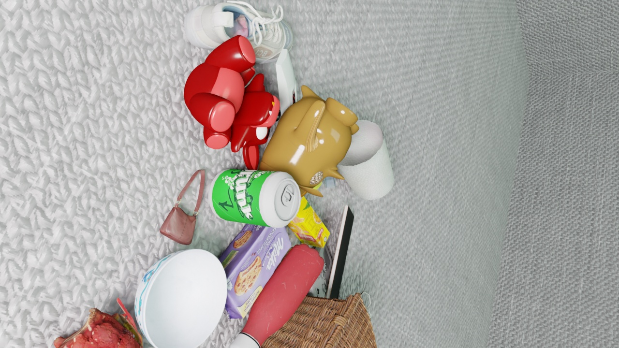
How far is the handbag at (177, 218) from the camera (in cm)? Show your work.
Edge pixels: (204, 170), (167, 237)
Actual size ≈ 11.9 cm
Apparent size = sqrt((204 - 167)^2 + (237 - 170)^2) = 77 px
Focal length ≈ 440 px
Distance from the camera = focal length * actual size / apparent size = 440 * 11.9 / 77 = 68.0 cm
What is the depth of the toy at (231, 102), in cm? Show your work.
Edge pixels: (204, 61), (257, 168)
Actual size ≈ 19.0 cm
Apparent size = sqrt((257 - 204)^2 + (168 - 61)^2) = 119 px
Distance from the camera = focal length * actual size / apparent size = 440 * 19.0 / 119 = 70.3 cm
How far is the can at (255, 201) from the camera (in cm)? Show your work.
Edge pixels: (208, 194), (301, 199)
Actual size ≈ 15.0 cm
Apparent size = sqrt((301 - 208)^2 + (199 - 194)^2) = 93 px
Distance from the camera = focal length * actual size / apparent size = 440 * 15.0 / 93 = 71.0 cm
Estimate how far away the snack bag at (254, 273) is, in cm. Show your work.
Edge pixels: (284, 227), (227, 313)
Actual size ≈ 18.2 cm
Apparent size = sqrt((284 - 227)^2 + (313 - 227)^2) = 103 px
Distance from the camera = focal length * actual size / apparent size = 440 * 18.2 / 103 = 77.7 cm
